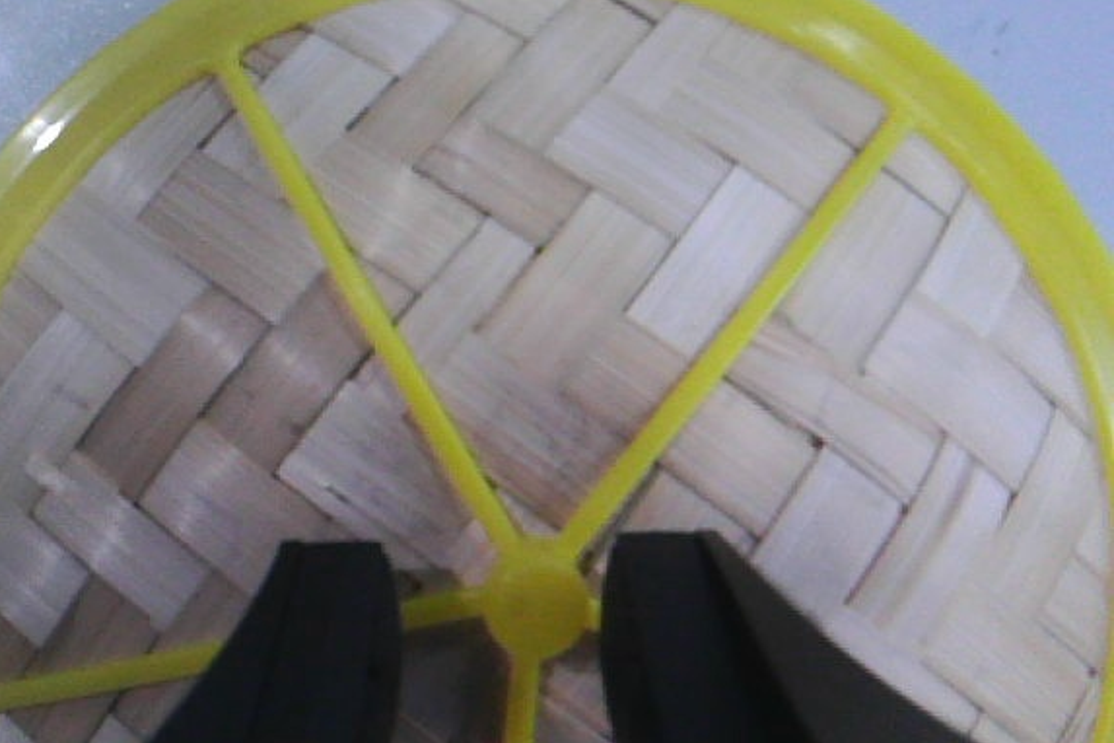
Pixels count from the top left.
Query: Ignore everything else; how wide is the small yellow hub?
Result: About 0.015 m.
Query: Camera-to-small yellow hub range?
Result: About 0.132 m.
